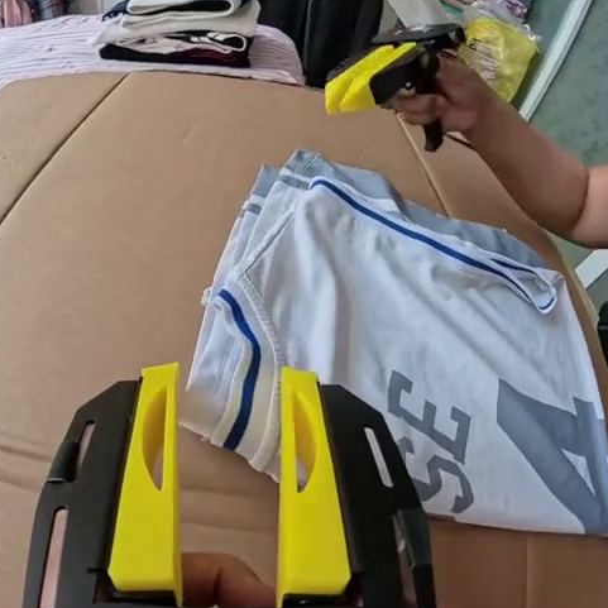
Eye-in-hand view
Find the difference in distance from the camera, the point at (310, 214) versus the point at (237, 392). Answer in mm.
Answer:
149mm
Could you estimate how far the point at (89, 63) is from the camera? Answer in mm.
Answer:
704mm
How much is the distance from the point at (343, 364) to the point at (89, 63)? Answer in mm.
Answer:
971mm
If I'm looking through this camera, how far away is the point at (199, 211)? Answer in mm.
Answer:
396mm
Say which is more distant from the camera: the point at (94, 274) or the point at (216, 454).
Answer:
The point at (94, 274)
